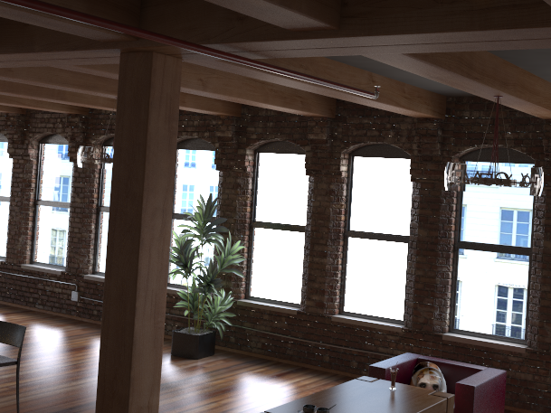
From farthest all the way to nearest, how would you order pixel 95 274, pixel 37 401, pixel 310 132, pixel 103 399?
pixel 95 274 > pixel 310 132 > pixel 37 401 > pixel 103 399

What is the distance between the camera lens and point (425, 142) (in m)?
9.01

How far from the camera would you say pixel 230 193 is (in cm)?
1084

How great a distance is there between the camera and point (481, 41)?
4020 mm

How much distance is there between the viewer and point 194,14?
478 cm

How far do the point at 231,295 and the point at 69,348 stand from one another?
215 centimetres

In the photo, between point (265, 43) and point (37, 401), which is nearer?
point (265, 43)

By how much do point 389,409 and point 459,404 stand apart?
1.10 m

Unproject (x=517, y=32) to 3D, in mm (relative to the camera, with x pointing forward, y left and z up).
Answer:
(3717, -1147, 829)

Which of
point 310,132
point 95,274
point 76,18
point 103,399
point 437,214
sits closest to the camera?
point 76,18

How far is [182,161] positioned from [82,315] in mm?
2914

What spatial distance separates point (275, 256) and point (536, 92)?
181 inches

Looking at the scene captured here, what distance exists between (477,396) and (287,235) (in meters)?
3.95

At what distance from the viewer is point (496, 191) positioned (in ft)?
20.3

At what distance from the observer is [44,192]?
13.3 meters

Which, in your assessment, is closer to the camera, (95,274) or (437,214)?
(437,214)

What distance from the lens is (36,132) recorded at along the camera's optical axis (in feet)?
42.9

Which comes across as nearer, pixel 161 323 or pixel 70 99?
pixel 161 323

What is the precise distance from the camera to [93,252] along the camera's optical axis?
41.1 feet

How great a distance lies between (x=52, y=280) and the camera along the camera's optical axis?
1280 centimetres

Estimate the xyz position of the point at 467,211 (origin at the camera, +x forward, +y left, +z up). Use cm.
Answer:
(911, -220, -6)

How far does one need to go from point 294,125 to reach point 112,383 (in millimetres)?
5541

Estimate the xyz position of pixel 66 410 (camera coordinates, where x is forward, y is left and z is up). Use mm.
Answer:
(7825, 1973, -1930)
